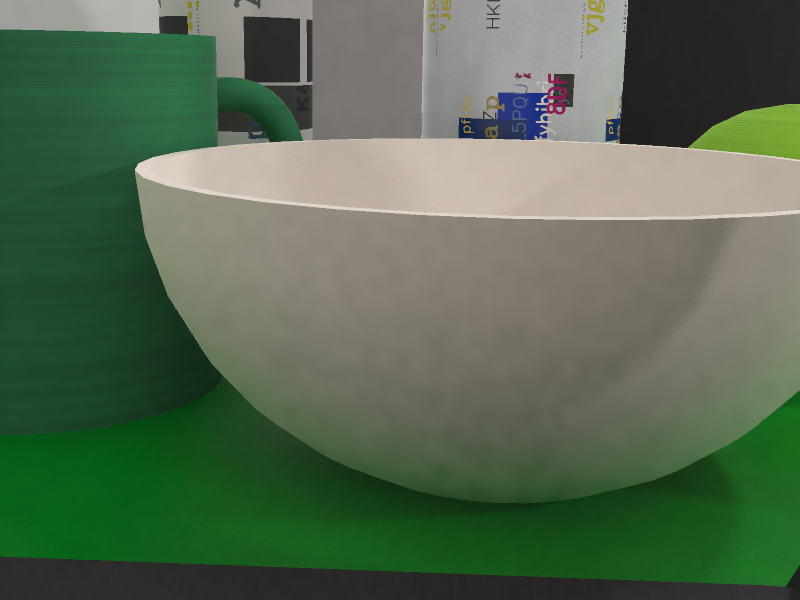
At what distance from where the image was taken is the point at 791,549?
7.79 inches

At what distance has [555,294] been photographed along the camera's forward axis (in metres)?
0.162

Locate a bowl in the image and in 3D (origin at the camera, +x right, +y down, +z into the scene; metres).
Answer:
(489, 302), at (0.014, 0.000, 0.163)

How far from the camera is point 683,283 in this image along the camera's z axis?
164mm

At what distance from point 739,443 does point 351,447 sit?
10.6 cm

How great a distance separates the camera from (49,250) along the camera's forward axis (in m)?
0.242

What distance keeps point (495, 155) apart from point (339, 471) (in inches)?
4.71

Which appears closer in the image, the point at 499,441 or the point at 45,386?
the point at 499,441

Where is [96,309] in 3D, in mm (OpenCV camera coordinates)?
(-71, 2, 250)

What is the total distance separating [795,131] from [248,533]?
19.2cm

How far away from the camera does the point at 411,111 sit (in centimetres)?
318.5

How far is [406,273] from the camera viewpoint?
164 millimetres

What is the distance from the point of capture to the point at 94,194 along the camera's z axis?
0.244 m

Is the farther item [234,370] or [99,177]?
[99,177]

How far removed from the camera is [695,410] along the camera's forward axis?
0.596 ft

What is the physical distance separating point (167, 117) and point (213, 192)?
0.080m

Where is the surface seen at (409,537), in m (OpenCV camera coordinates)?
(0.002, 0.045, 0.200)

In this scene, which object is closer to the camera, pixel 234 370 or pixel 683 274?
pixel 683 274
